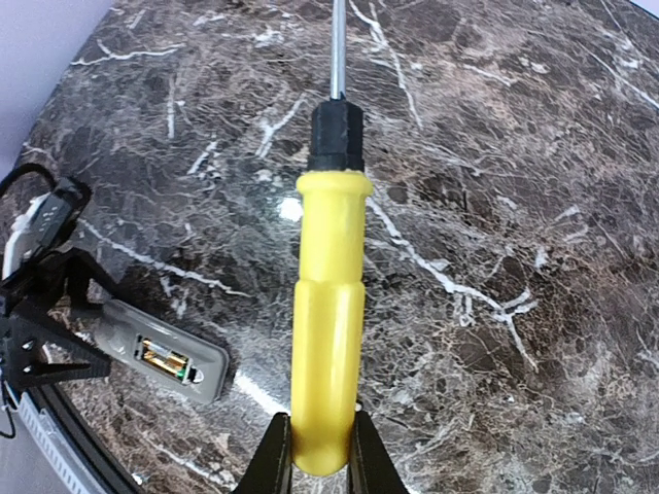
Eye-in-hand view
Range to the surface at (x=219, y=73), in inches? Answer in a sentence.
Relative to the camera, the surface at (x=219, y=73) sits at a depth of 12.7 inches.

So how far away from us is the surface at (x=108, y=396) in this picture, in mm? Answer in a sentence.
The distance from the camera to the surface at (x=108, y=396) is 298 millimetres.

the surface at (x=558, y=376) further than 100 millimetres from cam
Yes

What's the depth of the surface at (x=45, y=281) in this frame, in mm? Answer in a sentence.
Relative to the camera, the surface at (x=45, y=281) sits at a depth of 225 millimetres.

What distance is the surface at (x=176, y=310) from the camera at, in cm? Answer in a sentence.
In camera coordinates, the surface at (x=176, y=310) has a depth of 28.9 centimetres.

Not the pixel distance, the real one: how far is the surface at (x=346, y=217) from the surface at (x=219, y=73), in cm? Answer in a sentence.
The 3D distance between the surface at (x=346, y=217) and the surface at (x=219, y=73) comes to 31.9 centimetres.

